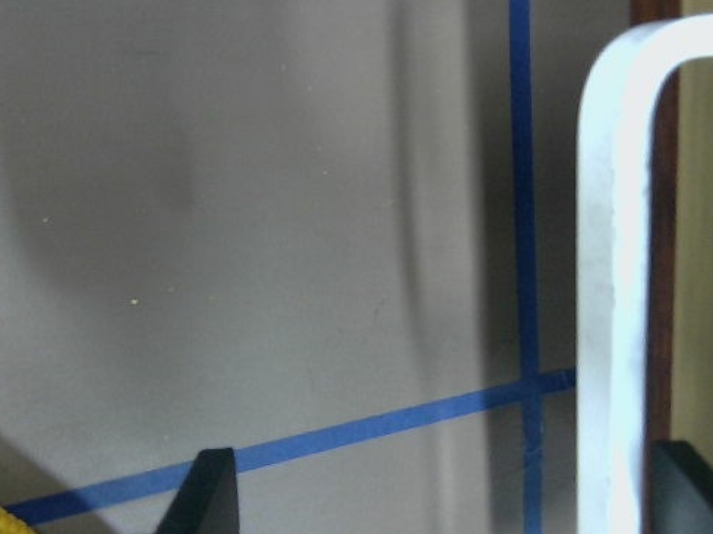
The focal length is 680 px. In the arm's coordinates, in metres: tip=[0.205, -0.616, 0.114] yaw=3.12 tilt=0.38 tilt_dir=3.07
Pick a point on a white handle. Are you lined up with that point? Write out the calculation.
White handle: at (627, 75)
Where the gripper would land: (310, 329)
Offset right in the image ≈ 0.021 m
Offset up in the image ≈ 0.086 m
Image right, in the arm's axes = (cos(yaw), sin(yaw)) = (cos(3.12), sin(3.12)) = (-1.000, 0.022)
Image up, in the arm's axes = (-sin(yaw), cos(yaw)) = (-0.022, -1.000)
Move = offset right * image right + offset up * image up = 0.021 * (-1.000, 0.022) + 0.086 * (-0.022, -1.000) = (-0.023, -0.086) m
Target = tip + move = (0.205, -0.616) + (-0.023, -0.086) = (0.182, -0.702) m
Distance to move = sqrt((-0.023)^2 + (-0.086)^2) = 0.089 m
Lined up (within 0.02 m)? 0.089 >= 0.02, so no
